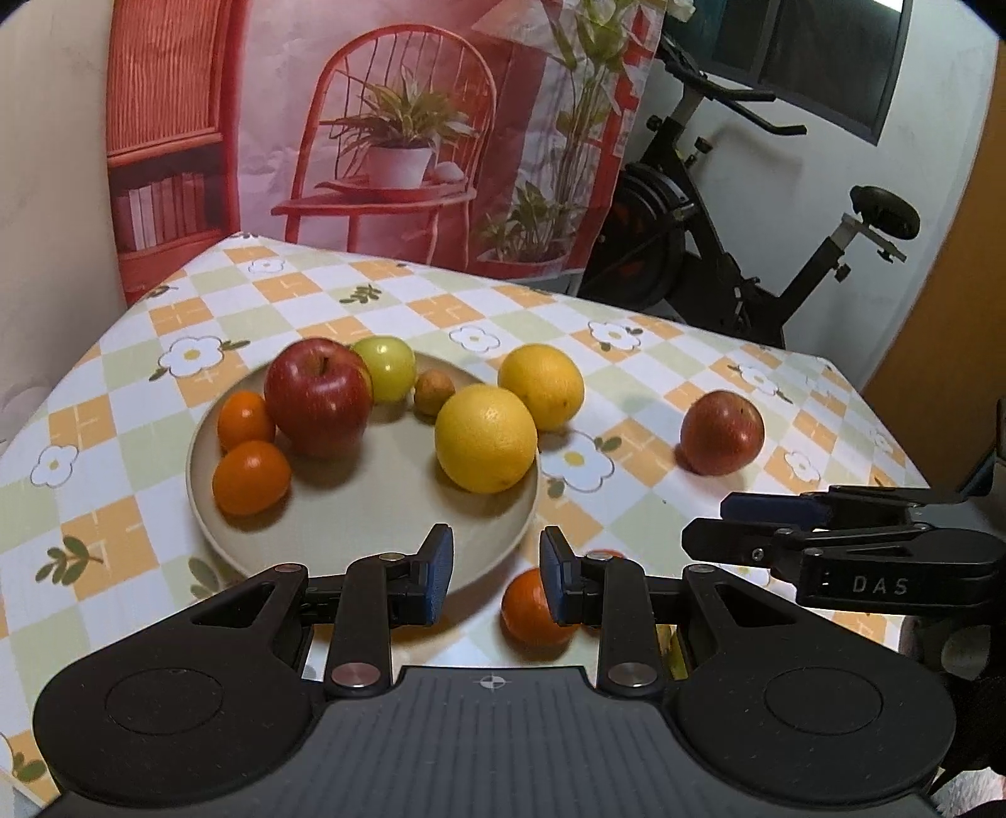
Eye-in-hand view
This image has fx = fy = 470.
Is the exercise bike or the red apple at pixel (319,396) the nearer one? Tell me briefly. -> Pretty sure it's the red apple.
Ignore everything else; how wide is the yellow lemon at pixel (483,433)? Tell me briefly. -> Best guess: 2.1 inches.
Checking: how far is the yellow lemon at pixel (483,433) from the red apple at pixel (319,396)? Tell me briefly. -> About 3.4 inches apart.
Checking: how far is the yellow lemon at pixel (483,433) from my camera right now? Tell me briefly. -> The depth is 9.4 inches.
